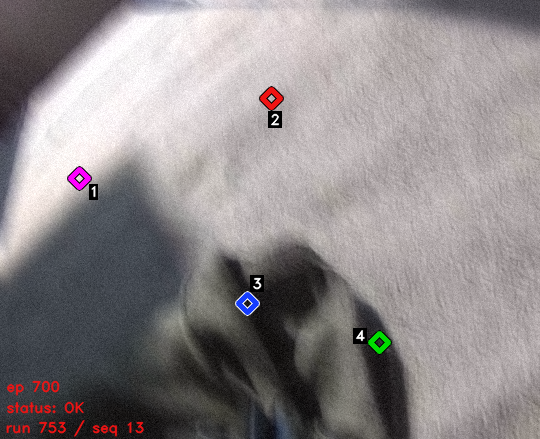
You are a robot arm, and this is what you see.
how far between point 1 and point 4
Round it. 46 centimeters
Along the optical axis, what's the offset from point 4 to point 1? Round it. 37 centimeters
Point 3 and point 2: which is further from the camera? Point 2
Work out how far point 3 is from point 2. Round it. 20 centimeters
